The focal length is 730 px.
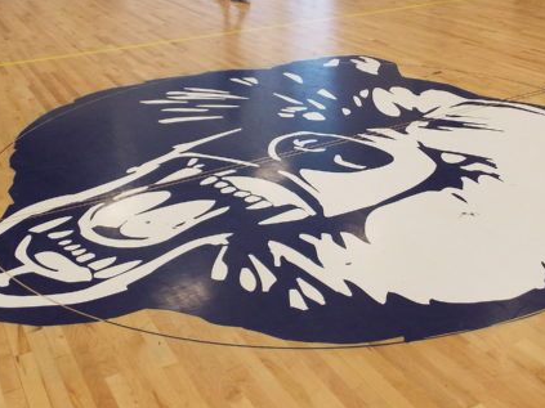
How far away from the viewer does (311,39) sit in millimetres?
6054

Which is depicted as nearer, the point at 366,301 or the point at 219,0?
the point at 366,301

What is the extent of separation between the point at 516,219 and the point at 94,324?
5.50 ft

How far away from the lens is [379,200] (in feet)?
10.4

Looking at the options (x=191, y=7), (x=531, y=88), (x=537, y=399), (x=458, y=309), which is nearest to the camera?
(x=537, y=399)

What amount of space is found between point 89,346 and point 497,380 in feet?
4.12

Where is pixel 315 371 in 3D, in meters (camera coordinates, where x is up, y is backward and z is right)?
(-0.50, -2.21, 0.13)

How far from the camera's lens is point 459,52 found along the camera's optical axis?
546cm

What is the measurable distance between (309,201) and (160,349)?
1093 millimetres

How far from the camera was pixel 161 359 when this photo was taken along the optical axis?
2.30 m

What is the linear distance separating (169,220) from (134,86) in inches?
83.1

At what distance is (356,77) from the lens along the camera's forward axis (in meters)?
4.91

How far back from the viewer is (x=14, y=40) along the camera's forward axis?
6457mm

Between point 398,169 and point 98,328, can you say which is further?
point 398,169

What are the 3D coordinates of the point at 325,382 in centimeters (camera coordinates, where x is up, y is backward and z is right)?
(-52, -216, 16)

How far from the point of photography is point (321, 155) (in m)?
3.68

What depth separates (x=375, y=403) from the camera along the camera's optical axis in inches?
81.2

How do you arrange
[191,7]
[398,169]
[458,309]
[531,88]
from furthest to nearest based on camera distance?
1. [191,7]
2. [531,88]
3. [398,169]
4. [458,309]

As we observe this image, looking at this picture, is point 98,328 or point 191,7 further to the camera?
point 191,7

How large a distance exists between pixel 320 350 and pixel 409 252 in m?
0.65

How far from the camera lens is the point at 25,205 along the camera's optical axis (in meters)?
3.32

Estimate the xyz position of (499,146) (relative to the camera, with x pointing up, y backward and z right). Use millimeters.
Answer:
(297, -3657, 1168)

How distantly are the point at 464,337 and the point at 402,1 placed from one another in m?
5.75
